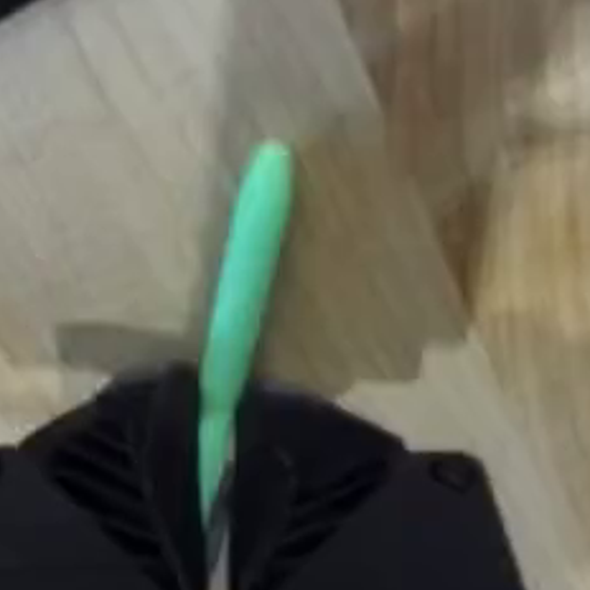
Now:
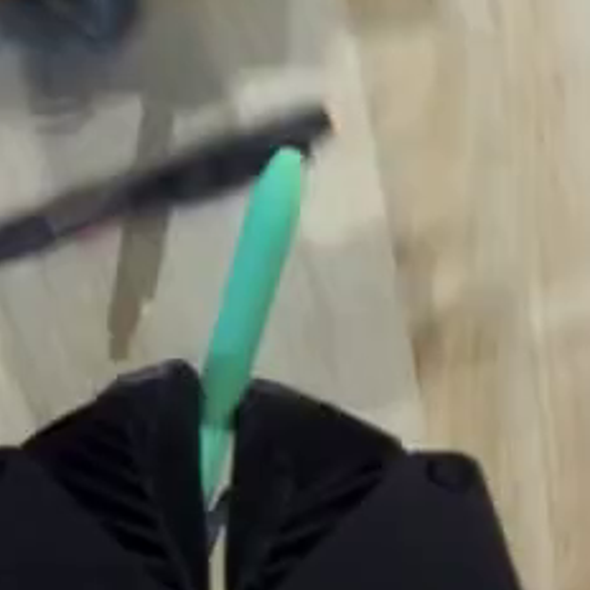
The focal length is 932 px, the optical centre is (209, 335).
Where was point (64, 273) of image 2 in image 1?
out of view
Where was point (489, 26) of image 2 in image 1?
out of view
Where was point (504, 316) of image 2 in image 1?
out of view
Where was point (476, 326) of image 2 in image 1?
[568, 199]
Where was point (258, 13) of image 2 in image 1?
out of view
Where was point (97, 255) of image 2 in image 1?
out of view
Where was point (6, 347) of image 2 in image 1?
out of view
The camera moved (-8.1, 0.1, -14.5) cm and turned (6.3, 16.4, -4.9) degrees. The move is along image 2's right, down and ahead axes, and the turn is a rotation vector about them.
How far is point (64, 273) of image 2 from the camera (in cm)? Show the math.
Match in image 1: out of view, so can't triangulate
Depth by eye: about 30.3 cm
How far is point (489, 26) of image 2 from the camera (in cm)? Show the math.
Match in image 1: out of view, so can't triangulate
Depth by eye: about 29.2 cm
